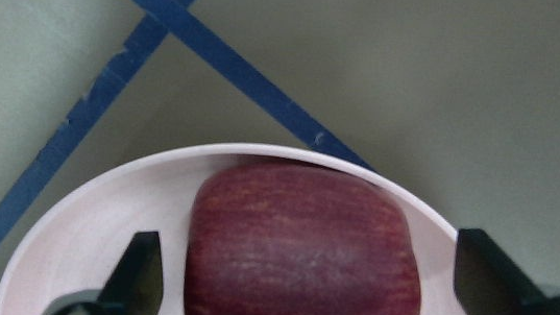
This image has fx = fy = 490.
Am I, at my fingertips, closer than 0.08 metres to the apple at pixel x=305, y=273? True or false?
true
